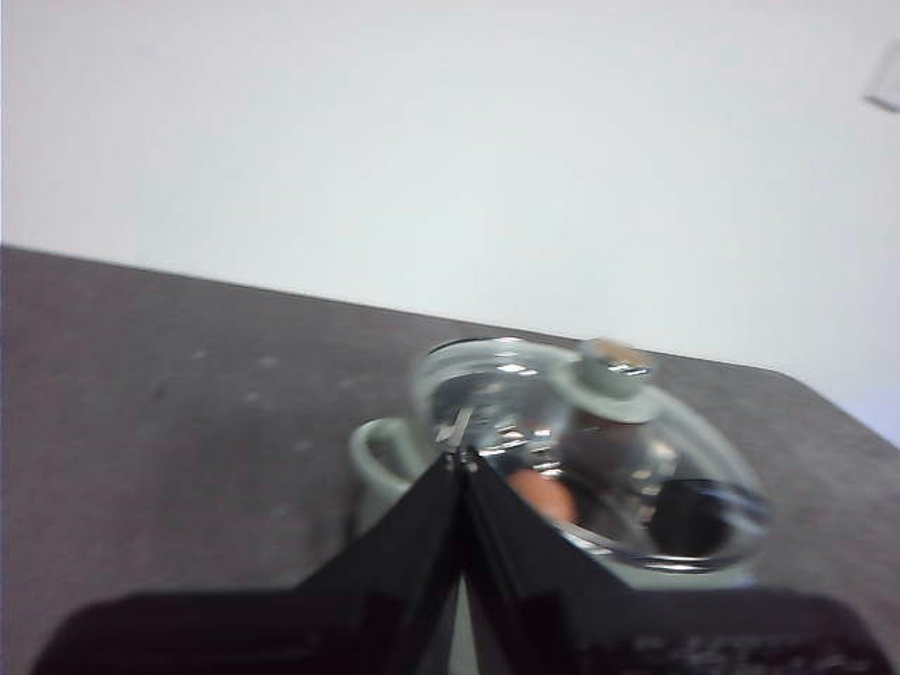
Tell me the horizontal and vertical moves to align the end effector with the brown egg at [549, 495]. Right by 5.8 centimeters, then down by 17.1 centimeters
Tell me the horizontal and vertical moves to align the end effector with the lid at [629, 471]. Right by 12.6 centimeters, then down by 18.8 centimeters
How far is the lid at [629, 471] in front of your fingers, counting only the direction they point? ~29.7 centimeters
